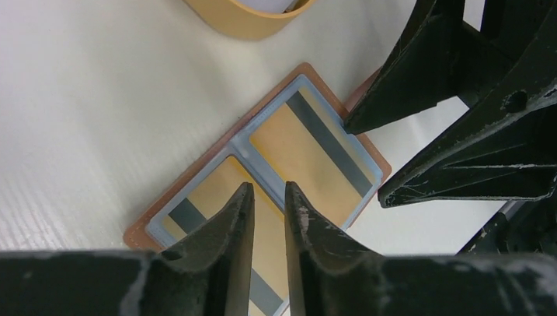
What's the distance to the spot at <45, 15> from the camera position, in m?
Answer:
Depth: 0.165 meters.
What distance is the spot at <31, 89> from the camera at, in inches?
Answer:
6.3 inches or so.
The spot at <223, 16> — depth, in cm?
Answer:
Around 18.2 centimeters.
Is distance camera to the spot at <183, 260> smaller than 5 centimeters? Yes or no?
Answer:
no
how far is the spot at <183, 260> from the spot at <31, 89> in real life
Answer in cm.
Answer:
Roughly 14.8 centimeters.
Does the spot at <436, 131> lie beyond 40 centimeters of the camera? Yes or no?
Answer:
no
